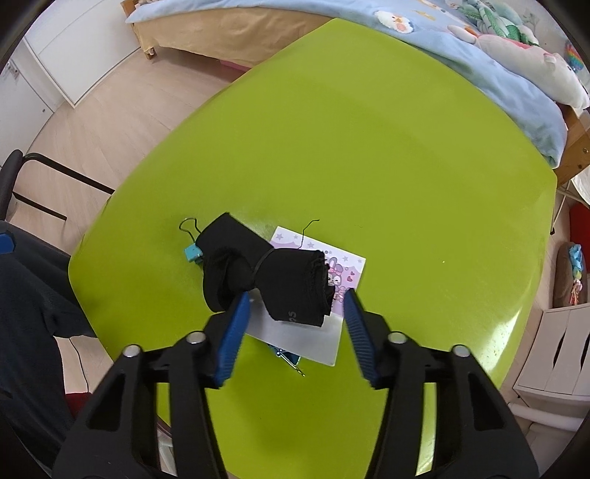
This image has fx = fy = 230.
Need to know the nearer one: the point at 382,56 or the point at 193,239.
(A) the point at 193,239 (B) the point at 382,56
(A) the point at 193,239

how far away is the point at 223,133 from the camera in this shot
(A) 26.5cm (B) 13.2cm (C) 9.3cm (D) 18.7cm
(D) 18.7cm

Tell me the distance between the camera and the point at 118,193.
(A) 5.9cm (B) 3.4cm (C) 10.2cm (D) 17.5cm
(D) 17.5cm

Which object lies further away from the lens, the point at 409,399 or the point at 401,58?
(A) the point at 401,58 (B) the point at 409,399
(A) the point at 401,58

Compute the depth of the point at 242,84 in camera coordinates.
(A) 12.5cm (B) 21.0cm
(B) 21.0cm

distance the point at 242,84 and the point at 382,56
(A) 11.8cm (B) 20.1cm
(B) 20.1cm

